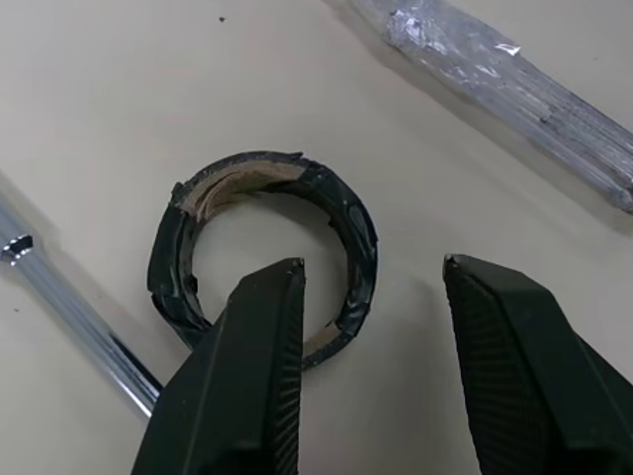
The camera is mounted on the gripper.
Tell me the distance from the viewpoint to point (276, 6). In cm, please. Answer: 14.8
What is the depth value of point (585, 179)? In cm, please. Answer: 12.0
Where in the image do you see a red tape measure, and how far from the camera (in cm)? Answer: can't see any red tape measure
Which is farther from the spot the photo was taken from, the tape roll near (356, 235) or point (531, 393)? Answer: tape roll near (356, 235)
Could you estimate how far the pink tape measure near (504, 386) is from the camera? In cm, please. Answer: pink tape measure not visible
